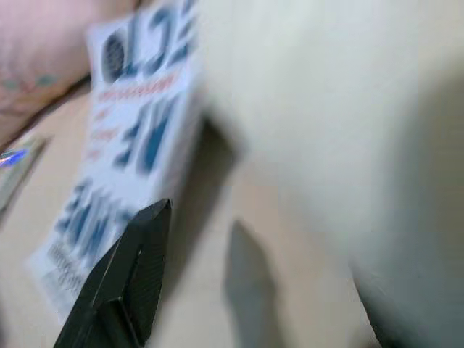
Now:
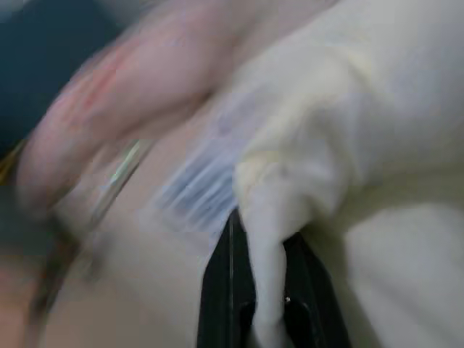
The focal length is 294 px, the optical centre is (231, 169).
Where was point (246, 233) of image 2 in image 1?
moved
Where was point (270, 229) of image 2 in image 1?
moved
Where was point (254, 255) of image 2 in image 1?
moved
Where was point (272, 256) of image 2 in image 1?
moved
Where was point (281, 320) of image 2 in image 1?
on the gripper
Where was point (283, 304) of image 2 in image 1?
on the gripper
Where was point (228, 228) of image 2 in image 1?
on the gripper
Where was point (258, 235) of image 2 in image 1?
moved
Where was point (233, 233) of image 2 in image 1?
on the gripper
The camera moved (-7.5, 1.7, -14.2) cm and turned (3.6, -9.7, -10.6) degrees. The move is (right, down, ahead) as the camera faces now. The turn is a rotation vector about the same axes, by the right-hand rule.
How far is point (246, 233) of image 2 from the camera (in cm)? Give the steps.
In image 1: it moved, so can't triangulate
Depth by eye: about 7.1 cm
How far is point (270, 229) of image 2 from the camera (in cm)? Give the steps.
In image 1: it moved, so can't triangulate
Depth by eye: about 7.4 cm
